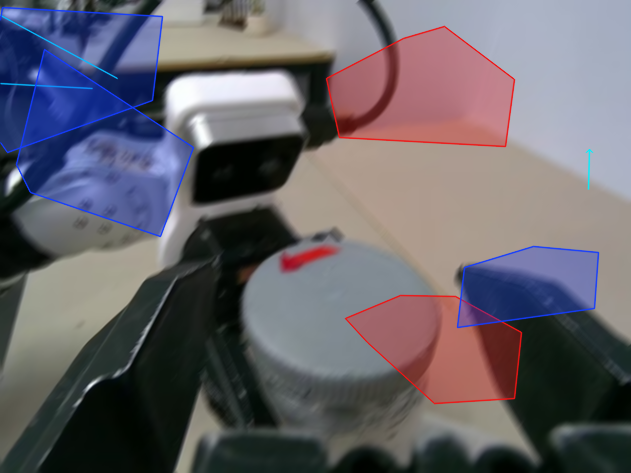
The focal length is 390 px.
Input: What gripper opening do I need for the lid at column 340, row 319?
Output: 4.6 cm.
